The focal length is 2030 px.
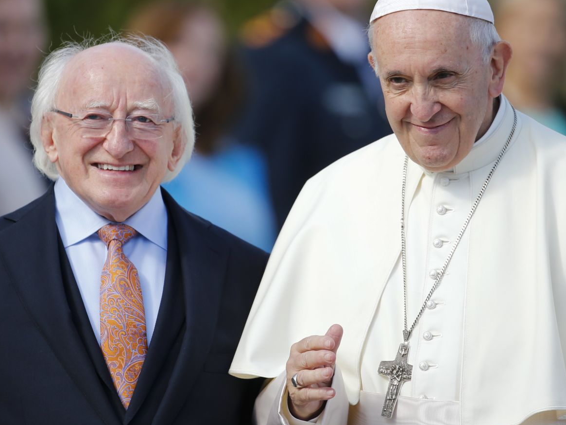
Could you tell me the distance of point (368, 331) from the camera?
627cm

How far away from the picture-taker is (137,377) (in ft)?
20.1

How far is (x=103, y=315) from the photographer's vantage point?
6137 millimetres

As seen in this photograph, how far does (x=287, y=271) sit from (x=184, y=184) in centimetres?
597

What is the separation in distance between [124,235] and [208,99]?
6.73 m

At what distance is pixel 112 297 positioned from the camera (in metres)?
6.18

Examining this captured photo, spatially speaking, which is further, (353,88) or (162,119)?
(353,88)

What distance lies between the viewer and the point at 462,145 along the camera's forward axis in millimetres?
6150

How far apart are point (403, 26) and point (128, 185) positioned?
1.05m

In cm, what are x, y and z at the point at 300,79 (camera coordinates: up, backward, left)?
(90, -1377, -12)

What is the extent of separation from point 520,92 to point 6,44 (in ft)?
12.6

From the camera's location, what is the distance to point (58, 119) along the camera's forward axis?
6476 millimetres

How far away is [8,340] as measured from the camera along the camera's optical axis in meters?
6.00

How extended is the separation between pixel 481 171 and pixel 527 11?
8248 mm

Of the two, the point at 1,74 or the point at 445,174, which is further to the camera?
the point at 1,74

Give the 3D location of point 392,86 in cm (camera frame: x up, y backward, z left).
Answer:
(37, -604, -33)

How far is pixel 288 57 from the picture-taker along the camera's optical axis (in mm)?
14010

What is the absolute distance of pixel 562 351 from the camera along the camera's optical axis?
580 centimetres

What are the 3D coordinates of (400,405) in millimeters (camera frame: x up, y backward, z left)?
(-574, -6043, -348)

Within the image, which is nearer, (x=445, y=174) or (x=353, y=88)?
(x=445, y=174)

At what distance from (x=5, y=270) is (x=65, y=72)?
0.74 meters
